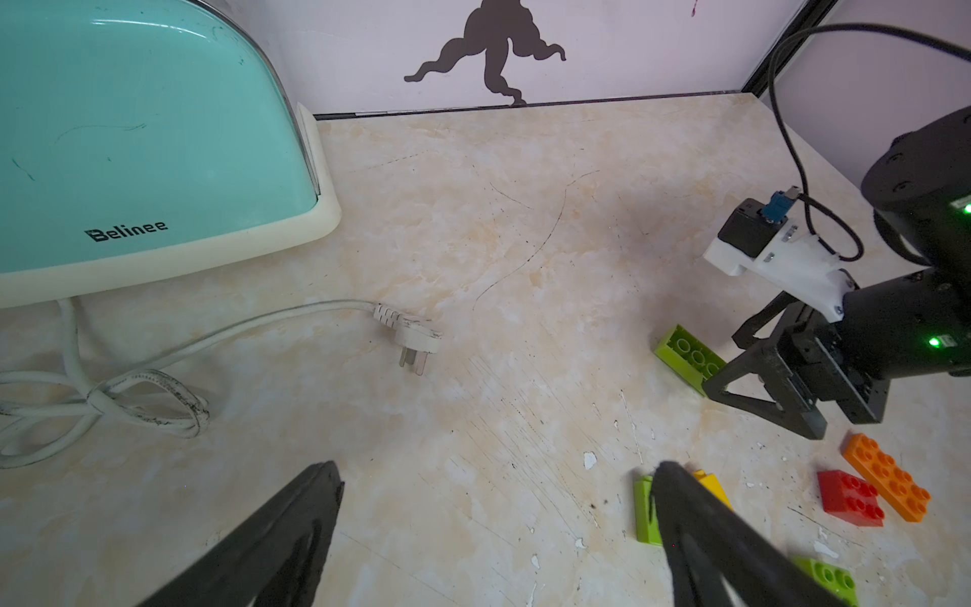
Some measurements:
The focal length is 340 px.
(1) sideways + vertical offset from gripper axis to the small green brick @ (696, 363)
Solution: right by 19.7 cm, down by 11.5 cm
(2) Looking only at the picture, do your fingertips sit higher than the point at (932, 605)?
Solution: yes
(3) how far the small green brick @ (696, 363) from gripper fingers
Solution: 30.0 cm
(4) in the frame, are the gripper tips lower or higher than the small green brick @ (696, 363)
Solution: lower
